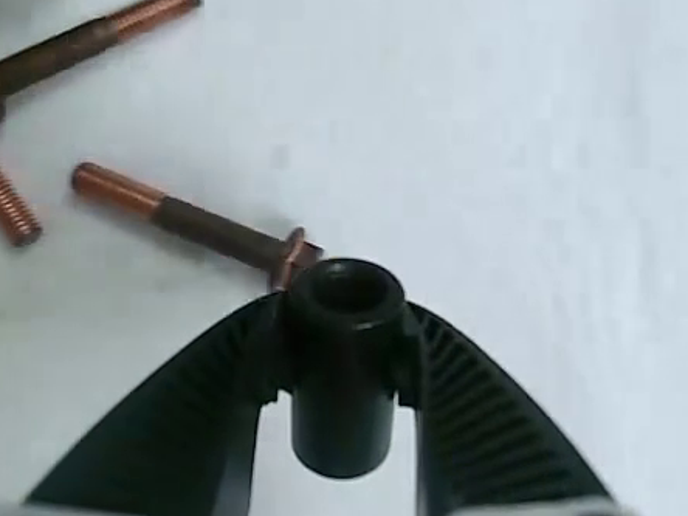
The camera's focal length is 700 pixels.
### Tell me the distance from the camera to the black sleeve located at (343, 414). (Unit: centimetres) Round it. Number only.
13

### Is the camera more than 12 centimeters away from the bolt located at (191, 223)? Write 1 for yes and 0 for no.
1

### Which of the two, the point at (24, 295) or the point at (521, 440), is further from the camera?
point at (24, 295)

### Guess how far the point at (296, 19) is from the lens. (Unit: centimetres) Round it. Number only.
20

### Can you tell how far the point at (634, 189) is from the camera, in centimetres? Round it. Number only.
19

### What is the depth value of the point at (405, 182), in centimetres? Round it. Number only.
20

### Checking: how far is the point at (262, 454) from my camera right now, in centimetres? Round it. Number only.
20

